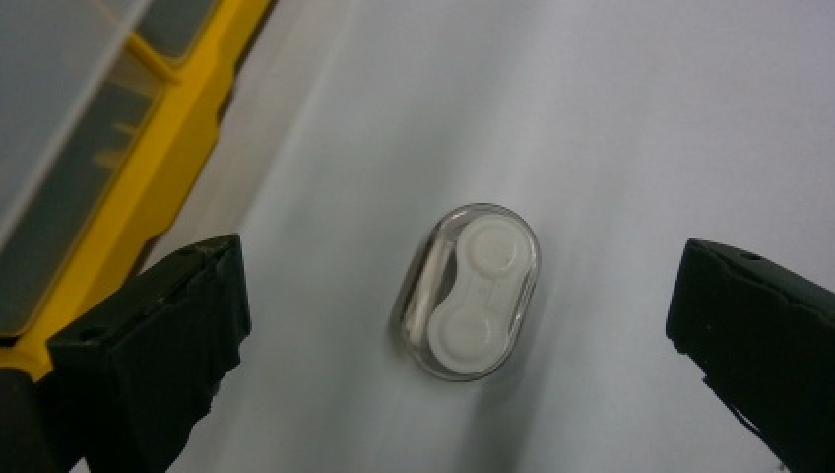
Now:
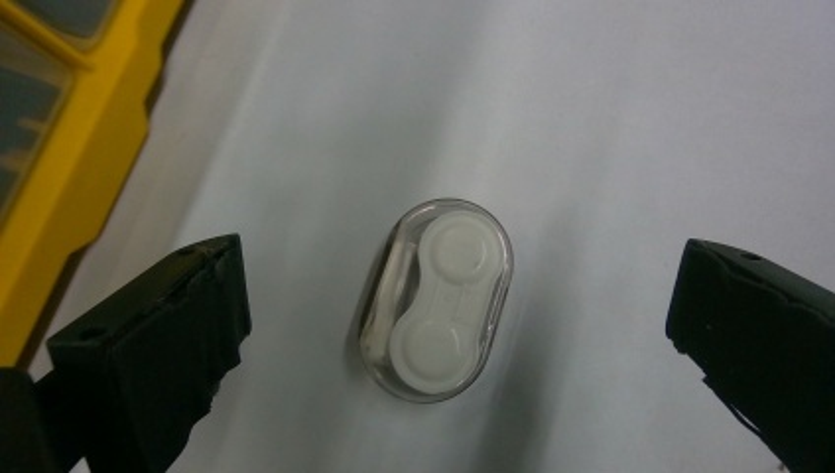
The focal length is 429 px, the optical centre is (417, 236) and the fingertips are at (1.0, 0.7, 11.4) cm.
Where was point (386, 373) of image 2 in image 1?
[425, 355]
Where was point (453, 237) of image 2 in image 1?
[488, 237]
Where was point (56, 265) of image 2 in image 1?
[135, 250]
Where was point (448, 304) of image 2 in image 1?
[481, 295]
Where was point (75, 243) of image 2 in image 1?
[151, 232]
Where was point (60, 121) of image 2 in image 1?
[149, 126]
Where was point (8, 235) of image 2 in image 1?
[101, 221]
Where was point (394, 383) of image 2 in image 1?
[432, 364]
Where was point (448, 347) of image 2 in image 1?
[480, 333]
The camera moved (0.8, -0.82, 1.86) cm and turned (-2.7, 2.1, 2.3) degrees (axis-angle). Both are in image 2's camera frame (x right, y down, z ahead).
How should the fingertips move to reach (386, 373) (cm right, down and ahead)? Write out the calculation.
Same point in image 1: (425, 355)
Lens distortion: small
With the camera's turn undone = (425, 355) rotated by (2.7, -2.1, -2.3) degrees = (414, 333)
Disparity in y = 333 - 373 = -40 px
Pixels from centre = 333 - 236 = 97 px
Depth = (focal length * move down - pixels from centre * move ahead) / disparity = (429 * (-0.82) - 97 * 1.86) / (-40) = (-351.78 - 180.42) / (-40) = -532.2 / (-40) = 13.3 cm
Right of the camera = (x - centre x) * depth / focal length = (386 - 417) * 13.3 / 429 = -1.0 cm
Down from the camera = (y - centre y) * depth / focal length = (373 - 236) * 13.3 / 429 = 4.2 cm
From the fingertips = (right, down, depth) - fingertips = (-1.0, 4.2, 13.3) - (1.0, 0.7, 11.4) = (-2.0, 3.5, 1.9) cm
Between the fingers? no
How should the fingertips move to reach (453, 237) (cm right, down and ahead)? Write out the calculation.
Same point in image 1: (488, 237)
Lens distortion: small
With the camera's turn undone = (488, 237) rotated by (2.7, -2.1, -2.3) degrees = (472, 214)
Disparity in y = 214 - 237 = -23 px
Pixels from centre = 214 - 236 = -22 px
Depth = (focal length * move down - pixels from centre * move ahead) / disparity = (429 * (-0.82) - (-22) * 1.86) / (-23) = (-351.78 - (-40.92)) / (-23) = -310.86 / (-23) = 13.5 cm
Right of the camera = (x - centre x) * depth / focal length = (453 - 417) * 13.5 / 429 = 1.1 cm
Down from the camera = (y - centre y) * depth / focal length = (237 - 236) * 13.5 / 429 = 0.0 cm
From the fingertips = (right, down, depth) - fingertips = (1.1, 0.0, 13.5) - (1.0, 0.7, 11.4) = (0.1, -0.7, 2.1) cm
Between the fingers? no
